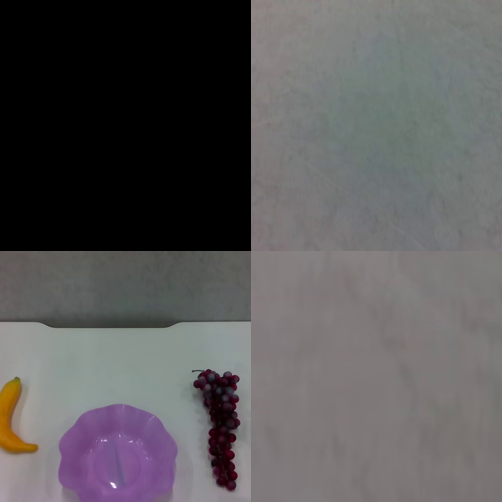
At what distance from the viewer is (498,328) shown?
0.55 m

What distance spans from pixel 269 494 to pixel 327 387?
82 millimetres

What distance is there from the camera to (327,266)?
54.5 centimetres

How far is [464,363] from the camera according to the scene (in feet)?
1.77

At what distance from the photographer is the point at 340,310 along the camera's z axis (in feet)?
1.77

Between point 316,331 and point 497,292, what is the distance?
0.438 feet

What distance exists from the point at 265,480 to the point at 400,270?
17.4 centimetres

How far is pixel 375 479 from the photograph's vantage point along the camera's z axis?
0.52 meters

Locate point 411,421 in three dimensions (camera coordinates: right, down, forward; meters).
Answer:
(0.024, 0.031, 0.526)

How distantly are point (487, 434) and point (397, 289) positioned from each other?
0.12m

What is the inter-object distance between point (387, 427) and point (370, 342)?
0.06m

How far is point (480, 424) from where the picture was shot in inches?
20.88

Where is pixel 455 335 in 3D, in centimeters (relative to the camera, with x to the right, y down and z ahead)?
(5.6, -2.9, 54.3)

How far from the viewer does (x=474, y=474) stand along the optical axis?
0.52 m

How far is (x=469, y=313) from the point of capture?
0.55 metres

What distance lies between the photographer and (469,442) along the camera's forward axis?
0.53 meters

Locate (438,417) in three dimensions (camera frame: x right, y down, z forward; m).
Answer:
(0.042, 0.028, 0.528)

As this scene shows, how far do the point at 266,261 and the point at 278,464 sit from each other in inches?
5.54
